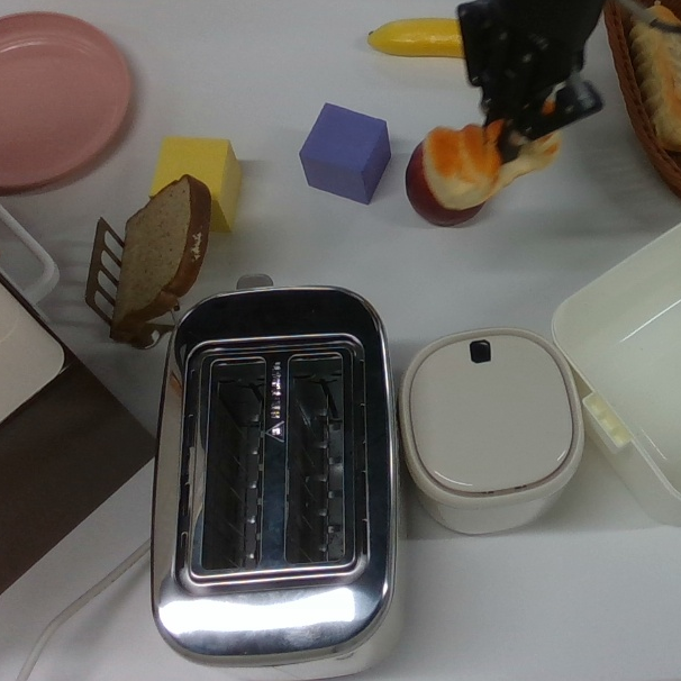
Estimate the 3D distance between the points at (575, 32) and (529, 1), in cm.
3.8
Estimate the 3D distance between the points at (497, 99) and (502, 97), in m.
0.006
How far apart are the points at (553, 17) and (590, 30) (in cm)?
3.4
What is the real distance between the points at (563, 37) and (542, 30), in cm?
1.5
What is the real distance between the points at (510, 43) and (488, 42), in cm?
4.3
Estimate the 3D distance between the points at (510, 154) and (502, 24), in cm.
9.8
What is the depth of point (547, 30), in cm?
63.7
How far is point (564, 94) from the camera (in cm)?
67.6
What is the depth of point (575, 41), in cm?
64.9
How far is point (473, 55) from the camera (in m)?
0.720
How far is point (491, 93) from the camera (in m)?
0.720
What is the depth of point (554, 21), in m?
0.632
